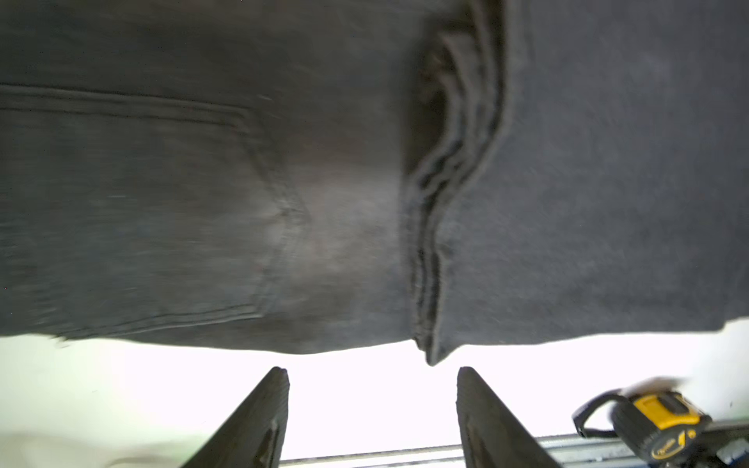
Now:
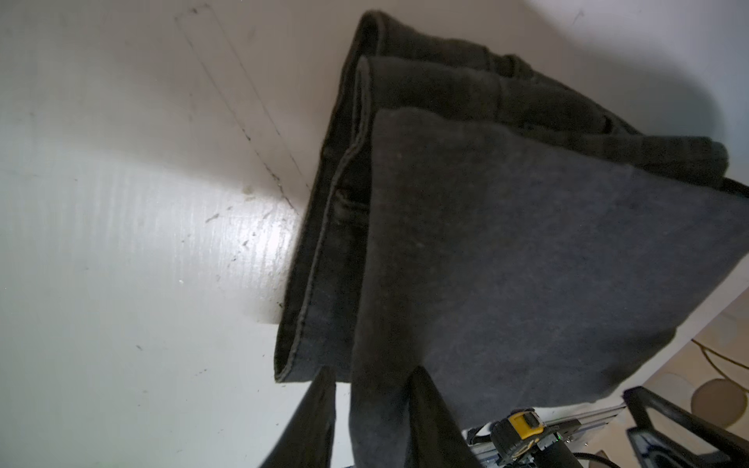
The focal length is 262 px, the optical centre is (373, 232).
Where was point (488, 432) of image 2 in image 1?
[609, 423]
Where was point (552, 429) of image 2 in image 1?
[742, 435]
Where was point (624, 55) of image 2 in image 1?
out of view
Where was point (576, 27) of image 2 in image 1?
out of view
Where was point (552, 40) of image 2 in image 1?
out of view
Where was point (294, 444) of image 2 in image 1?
on the gripper
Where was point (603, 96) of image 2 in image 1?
out of view
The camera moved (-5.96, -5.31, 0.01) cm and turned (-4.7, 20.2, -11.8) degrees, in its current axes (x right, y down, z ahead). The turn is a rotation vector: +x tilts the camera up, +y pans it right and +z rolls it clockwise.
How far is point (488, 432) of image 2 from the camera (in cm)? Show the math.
Match in image 1: (609, 423)
Lens distortion: small, but non-square pixels can throw off triangulation
Depth ≈ 36.6 cm
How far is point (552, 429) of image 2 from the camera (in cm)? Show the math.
Match in image 1: (742, 435)
Lens distortion: small, but non-square pixels can throw off triangulation
Depth ≈ 45.0 cm
